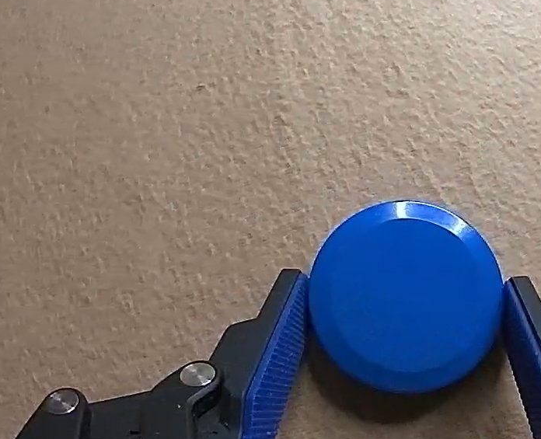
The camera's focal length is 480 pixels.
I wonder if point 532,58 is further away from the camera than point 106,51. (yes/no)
No.
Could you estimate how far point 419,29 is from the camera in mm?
Roughly 148 mm.
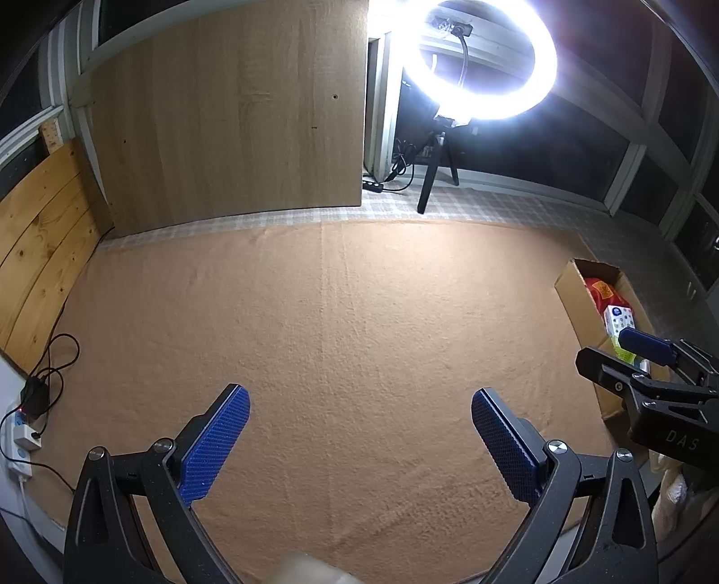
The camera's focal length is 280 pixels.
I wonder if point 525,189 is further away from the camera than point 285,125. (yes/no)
Yes.
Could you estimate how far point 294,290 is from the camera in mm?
Roughly 359 mm.
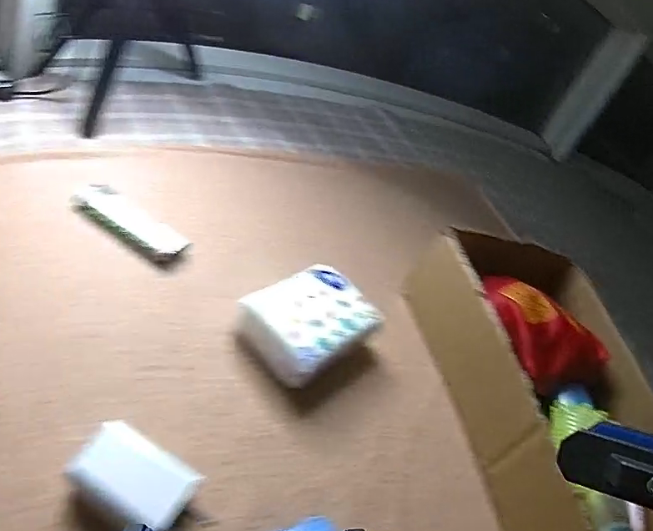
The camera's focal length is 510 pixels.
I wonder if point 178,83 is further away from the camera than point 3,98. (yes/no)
Yes.
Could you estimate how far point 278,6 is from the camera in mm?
Roughly 566 mm.
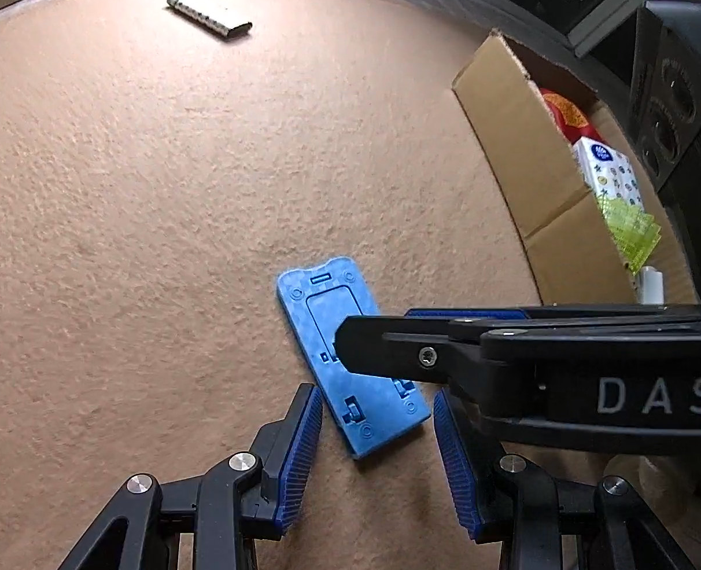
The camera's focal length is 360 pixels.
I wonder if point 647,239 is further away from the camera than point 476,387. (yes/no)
Yes.
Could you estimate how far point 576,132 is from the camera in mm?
Roughly 215 mm.
